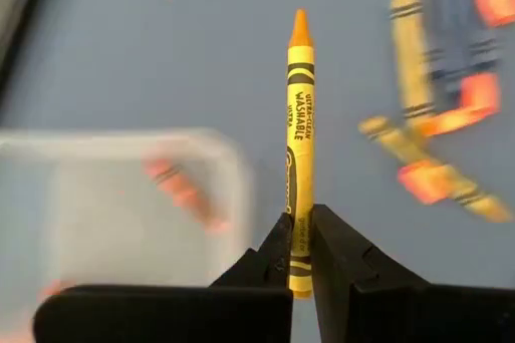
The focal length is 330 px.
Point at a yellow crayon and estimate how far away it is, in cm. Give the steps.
Location: (481, 203)
Edge pixels: (366, 120), (505, 221)
Apparent size = sqrt((505 - 366)^2 + (221 - 120)^2) = 172 px
Actual size: about 9.5 cm
Depth = focal length * actual size / apparent size = 330 * 9.5 / 172 = 18.2 cm
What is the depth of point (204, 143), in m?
0.229
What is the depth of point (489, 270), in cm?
18.0
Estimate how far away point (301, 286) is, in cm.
9.2
